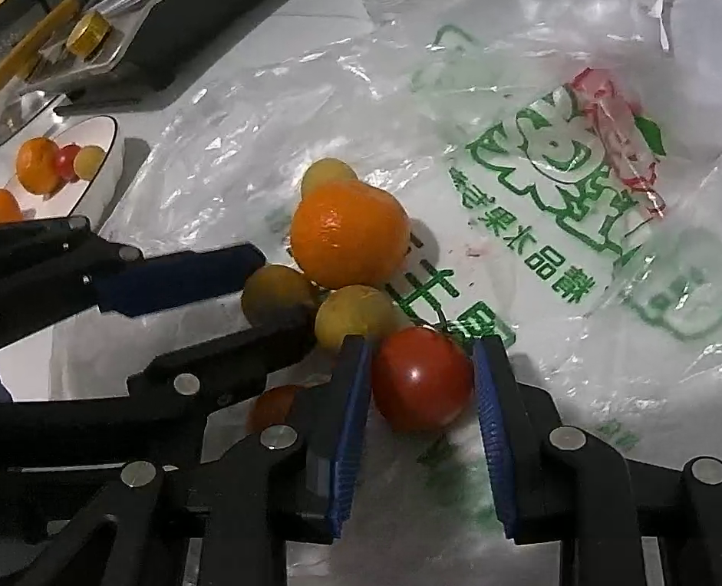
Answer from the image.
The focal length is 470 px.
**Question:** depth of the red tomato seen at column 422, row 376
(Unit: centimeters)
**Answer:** about 11.5 centimeters

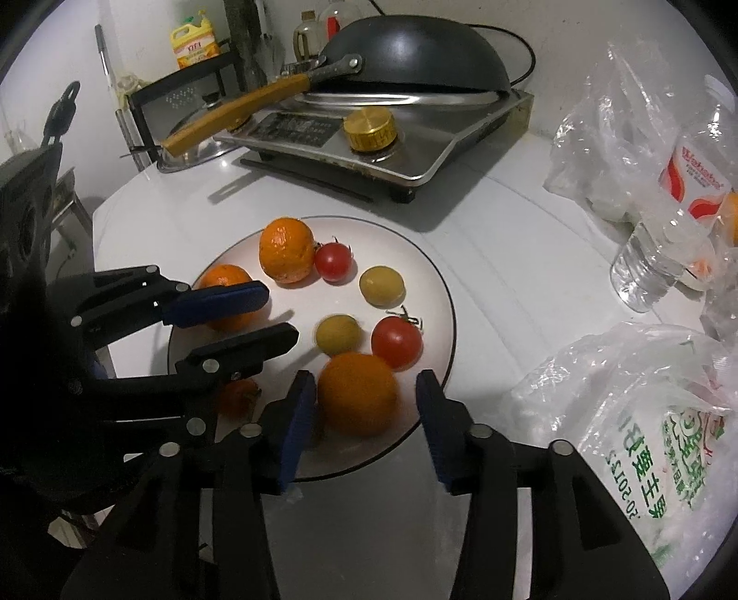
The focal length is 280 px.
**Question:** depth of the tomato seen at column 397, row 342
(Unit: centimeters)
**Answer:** about 14.4 centimeters

